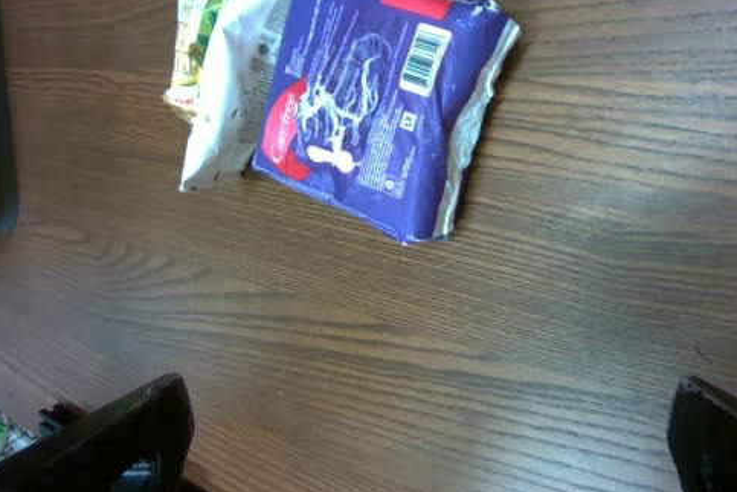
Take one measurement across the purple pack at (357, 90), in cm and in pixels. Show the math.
Real size ~ 12.2 cm
Endpoints: (278, 64), (479, 132)
Size in pixels = sqrt((479 - 278)**2 + (132 - 64)**2) = 212 px
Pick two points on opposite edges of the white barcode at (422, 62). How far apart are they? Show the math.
Real size ~ 3.2 cm
Endpoints: (413, 91), (435, 28)
Size in pixels = sqrt((435 - 413)**2 + (91 - 28)**2) = 67 px
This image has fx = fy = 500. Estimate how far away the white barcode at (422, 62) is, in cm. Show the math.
Distance from the camera = focal length * real size / size in pixels = 500 * 3.2 / 67 = 23.9 cm
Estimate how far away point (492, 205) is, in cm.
29.3
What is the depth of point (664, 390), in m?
0.257
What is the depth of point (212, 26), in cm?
32.8
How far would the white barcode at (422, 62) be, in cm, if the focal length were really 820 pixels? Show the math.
Distance from the camera = focal length * real size / size in pixels = 820 * 3.2 / 67 = 39.2 cm
